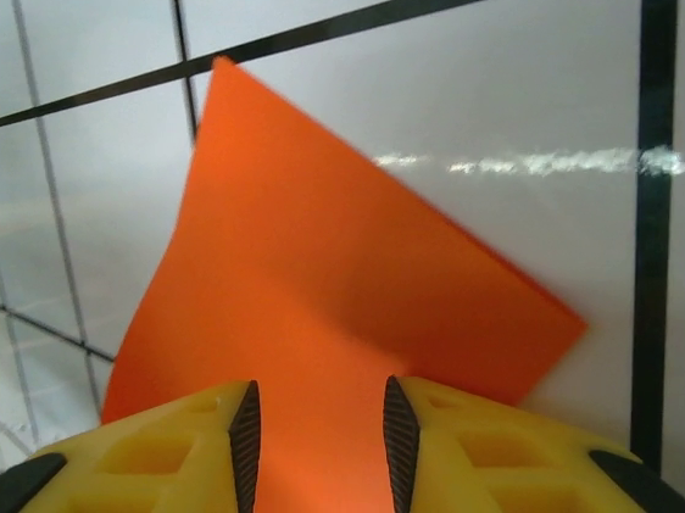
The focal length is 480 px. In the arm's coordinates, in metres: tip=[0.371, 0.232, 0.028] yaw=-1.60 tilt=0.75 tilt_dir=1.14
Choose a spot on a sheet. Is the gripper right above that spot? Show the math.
Sheet: pixel (313, 282)
Where the gripper would land: (370, 372)
Gap right in the picture ≈ -0.015 m
Gap up in the picture ≈ 0.018 m
Picture right, in the arm's axes = (cos(yaw), sin(yaw)) = (cos(-1.60), sin(-1.60)) = (-0.029, -1.000)
Picture up, in the arm's axes = (-sin(yaw), cos(yaw)) = (1.000, -0.029)
Move = gap right · picture right + gap up · picture up = -0.015 · (-0.029, -1.000) + 0.018 · (1.000, -0.029) = (0.018, 0.014) m
Target = tip + move = (0.371, 0.232) + (0.018, 0.014) = (0.389, 0.246) m
Length of the move = √(0.018² + 0.014²) = 0.023 m
Lined up (within 0.02 m)? 0.023 ≥ 0.02, so no
